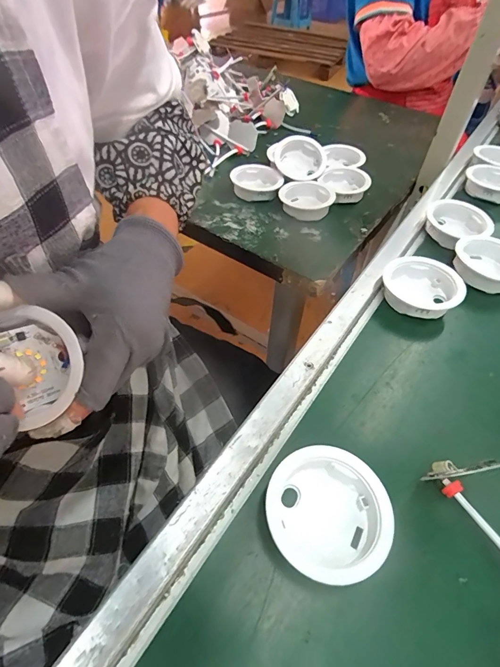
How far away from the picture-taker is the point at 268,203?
502mm

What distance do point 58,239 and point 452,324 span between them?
342mm

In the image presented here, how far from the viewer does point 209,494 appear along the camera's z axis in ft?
0.76

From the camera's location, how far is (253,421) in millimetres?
261

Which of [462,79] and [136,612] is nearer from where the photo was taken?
[136,612]

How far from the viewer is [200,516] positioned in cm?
22.4

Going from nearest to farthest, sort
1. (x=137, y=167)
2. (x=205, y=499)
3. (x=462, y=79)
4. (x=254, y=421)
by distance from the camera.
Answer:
(x=205, y=499) < (x=254, y=421) < (x=137, y=167) < (x=462, y=79)

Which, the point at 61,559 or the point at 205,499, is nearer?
the point at 205,499

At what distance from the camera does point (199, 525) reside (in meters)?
0.22

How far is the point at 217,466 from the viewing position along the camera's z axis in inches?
9.58

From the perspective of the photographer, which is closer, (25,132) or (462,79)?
(25,132)

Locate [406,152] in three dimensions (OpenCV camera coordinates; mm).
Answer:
(274, -317, 651)

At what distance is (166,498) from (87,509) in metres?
0.08

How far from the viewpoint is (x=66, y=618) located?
29.6cm

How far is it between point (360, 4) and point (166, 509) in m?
1.02

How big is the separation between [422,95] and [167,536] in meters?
1.15

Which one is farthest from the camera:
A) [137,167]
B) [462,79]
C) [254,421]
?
[462,79]

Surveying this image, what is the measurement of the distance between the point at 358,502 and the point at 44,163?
0.908 feet

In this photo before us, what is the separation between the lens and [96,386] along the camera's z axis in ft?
0.71

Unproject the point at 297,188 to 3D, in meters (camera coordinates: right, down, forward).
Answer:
(0.066, -0.202, 0.521)

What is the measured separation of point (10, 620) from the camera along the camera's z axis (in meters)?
0.29

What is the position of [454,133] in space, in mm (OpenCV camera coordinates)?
(278, -272, 507)

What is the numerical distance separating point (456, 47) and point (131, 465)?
3.277 feet
